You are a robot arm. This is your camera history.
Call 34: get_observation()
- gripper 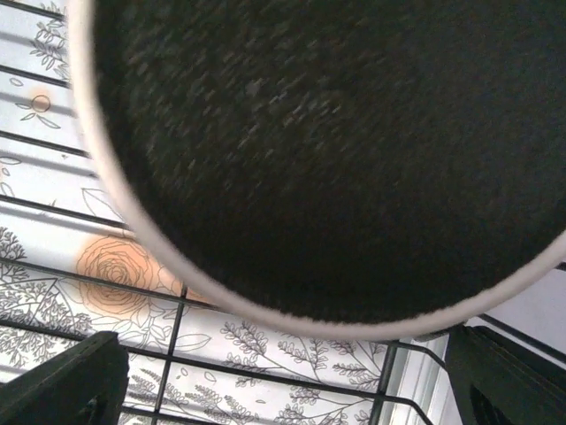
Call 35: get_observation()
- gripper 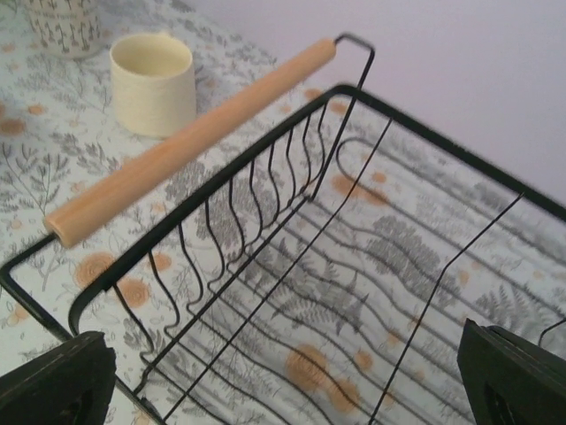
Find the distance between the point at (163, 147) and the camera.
Approx. 7.9 inches
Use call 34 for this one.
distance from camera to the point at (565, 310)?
Approx. 7.9 inches
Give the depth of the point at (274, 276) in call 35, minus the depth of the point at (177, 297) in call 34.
8.1 inches
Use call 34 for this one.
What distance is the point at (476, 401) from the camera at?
Approx. 3.5 inches
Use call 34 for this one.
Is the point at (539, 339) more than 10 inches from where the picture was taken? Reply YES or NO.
NO
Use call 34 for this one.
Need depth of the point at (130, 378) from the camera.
Approx. 7.6 inches
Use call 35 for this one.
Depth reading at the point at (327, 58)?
Approx. 12.0 inches
